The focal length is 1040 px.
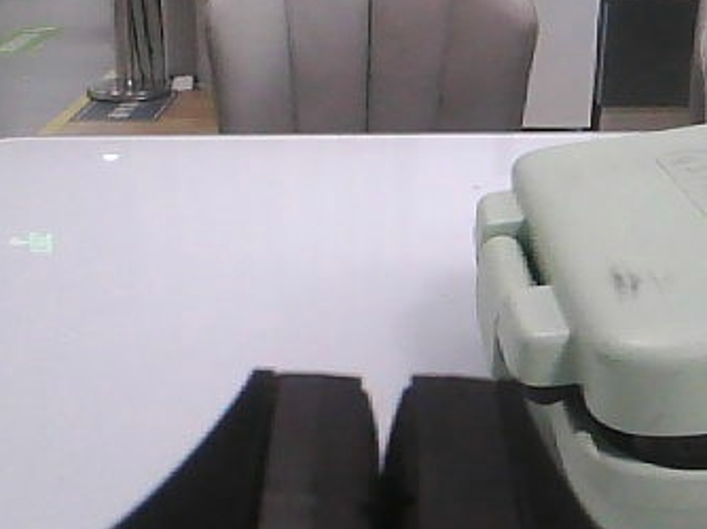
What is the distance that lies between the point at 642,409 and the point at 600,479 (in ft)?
0.106

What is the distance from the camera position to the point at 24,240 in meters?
0.715

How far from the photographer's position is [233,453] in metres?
0.098

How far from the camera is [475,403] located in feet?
0.359

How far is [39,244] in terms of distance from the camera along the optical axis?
0.711m

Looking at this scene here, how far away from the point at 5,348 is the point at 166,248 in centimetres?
15.1

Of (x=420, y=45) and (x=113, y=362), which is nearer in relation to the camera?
(x=113, y=362)

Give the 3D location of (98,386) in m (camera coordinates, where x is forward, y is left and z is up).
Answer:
(0.536, 0.129, -0.061)

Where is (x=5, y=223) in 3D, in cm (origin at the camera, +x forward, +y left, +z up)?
(74.5, 24.6, 3.0)

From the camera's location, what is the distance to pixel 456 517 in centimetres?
8.9

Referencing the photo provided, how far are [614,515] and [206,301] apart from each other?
0.323 meters

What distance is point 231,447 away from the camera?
0.325 ft

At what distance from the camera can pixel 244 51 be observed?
5.052 feet

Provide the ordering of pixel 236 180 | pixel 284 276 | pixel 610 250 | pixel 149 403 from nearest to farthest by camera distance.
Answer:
pixel 610 250
pixel 149 403
pixel 284 276
pixel 236 180

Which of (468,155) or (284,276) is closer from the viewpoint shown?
(284,276)

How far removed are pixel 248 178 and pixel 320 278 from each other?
20.7 centimetres

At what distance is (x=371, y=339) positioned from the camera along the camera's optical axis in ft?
1.893

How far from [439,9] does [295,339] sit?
110.4 centimetres

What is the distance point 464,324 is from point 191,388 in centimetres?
15.8

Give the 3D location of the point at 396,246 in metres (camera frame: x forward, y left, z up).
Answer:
(0.699, -0.029, 0.012)

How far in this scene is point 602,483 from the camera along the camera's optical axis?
1.187 ft

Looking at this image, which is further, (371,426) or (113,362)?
(113,362)

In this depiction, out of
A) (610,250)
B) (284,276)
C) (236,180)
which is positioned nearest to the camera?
(610,250)
